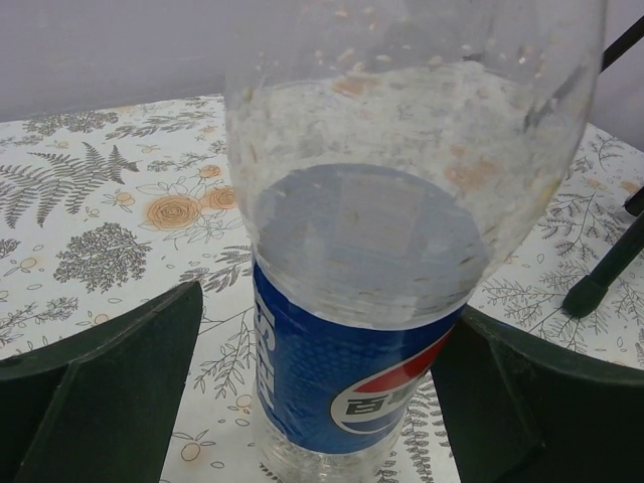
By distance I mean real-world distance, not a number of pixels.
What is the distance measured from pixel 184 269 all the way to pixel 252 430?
0.379ft

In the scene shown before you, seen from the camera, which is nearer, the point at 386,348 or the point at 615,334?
the point at 386,348

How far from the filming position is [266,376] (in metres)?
0.115

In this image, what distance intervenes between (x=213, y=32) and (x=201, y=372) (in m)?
0.365

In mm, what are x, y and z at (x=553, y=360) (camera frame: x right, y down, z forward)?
(48, 23, 78)

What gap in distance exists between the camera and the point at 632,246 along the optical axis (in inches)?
9.41

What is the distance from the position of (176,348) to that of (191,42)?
15.40 inches

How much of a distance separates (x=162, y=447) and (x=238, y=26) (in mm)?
435

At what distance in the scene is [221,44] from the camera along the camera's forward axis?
432 mm

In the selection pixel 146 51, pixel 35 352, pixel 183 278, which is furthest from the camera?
pixel 146 51

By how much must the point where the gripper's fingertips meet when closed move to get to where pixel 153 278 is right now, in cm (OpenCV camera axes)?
(-10.3, 0.3, 10.6)

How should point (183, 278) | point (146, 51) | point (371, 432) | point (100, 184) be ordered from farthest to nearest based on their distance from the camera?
point (146, 51) > point (100, 184) > point (183, 278) > point (371, 432)

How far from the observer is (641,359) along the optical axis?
24.6 cm

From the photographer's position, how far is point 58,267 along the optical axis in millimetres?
254

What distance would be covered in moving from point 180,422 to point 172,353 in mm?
96

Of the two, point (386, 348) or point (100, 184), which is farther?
point (100, 184)

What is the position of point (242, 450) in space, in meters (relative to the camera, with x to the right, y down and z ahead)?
(-0.035, 0.099, 0.189)

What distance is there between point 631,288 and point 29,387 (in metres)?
0.362

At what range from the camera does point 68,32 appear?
1.173 ft

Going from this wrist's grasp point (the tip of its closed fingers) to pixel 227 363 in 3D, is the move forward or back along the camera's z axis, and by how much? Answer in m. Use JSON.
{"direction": "forward", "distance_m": 0.070}

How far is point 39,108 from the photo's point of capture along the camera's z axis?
0.383 metres

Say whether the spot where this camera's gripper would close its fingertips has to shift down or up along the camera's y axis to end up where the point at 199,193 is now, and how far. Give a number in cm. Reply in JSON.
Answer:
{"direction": "up", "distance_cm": 6.0}

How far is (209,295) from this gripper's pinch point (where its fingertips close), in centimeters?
12.0

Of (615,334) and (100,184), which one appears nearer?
(615,334)

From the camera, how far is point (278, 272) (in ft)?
0.272

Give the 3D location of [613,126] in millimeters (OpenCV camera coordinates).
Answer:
(379, -150, 493)

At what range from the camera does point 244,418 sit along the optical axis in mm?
199
